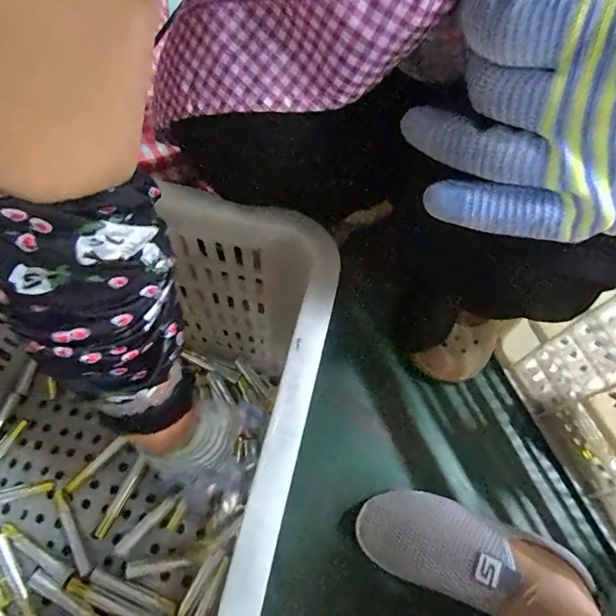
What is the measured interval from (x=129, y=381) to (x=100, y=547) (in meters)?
0.279

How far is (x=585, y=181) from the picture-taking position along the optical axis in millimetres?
163

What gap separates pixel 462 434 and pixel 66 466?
0.458 meters

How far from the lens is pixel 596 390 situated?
440 mm

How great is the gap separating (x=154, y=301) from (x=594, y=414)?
17.82 inches

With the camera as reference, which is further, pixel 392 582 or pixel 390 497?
pixel 390 497

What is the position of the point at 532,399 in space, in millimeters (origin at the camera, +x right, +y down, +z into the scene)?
(282, 114, 545)

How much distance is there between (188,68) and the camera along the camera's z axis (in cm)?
21.9

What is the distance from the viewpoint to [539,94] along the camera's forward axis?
6.28 inches

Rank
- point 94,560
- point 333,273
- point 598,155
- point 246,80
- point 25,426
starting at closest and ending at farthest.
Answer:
point 598,155 < point 246,80 < point 333,273 < point 94,560 < point 25,426

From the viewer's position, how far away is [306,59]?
0.203 metres

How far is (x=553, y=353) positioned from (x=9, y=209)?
0.504 metres

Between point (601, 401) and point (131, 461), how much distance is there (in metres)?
0.500

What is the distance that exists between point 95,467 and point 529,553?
1.459 feet

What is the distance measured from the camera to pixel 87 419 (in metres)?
0.501

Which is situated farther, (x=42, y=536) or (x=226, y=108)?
(x=42, y=536)

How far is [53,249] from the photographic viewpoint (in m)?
0.195

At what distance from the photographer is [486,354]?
1.791ft

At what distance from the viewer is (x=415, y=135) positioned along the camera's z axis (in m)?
0.196

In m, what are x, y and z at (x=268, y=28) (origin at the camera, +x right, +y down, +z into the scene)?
(-0.018, -0.131, 0.203)

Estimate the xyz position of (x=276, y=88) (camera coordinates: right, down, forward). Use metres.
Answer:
(-0.015, -0.106, 0.209)

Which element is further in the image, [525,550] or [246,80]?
[525,550]

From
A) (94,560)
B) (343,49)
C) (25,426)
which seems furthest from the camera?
(25,426)
